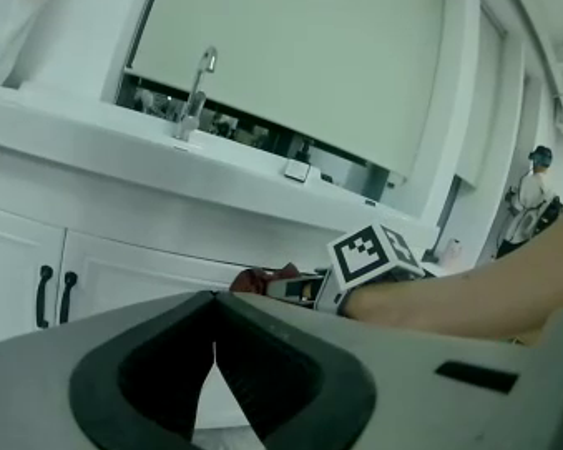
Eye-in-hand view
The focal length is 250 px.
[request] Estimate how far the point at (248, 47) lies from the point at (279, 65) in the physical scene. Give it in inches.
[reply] Roughly 5.7 inches in a straight line.
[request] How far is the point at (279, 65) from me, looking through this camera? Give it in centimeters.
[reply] 86.9 centimeters or so.
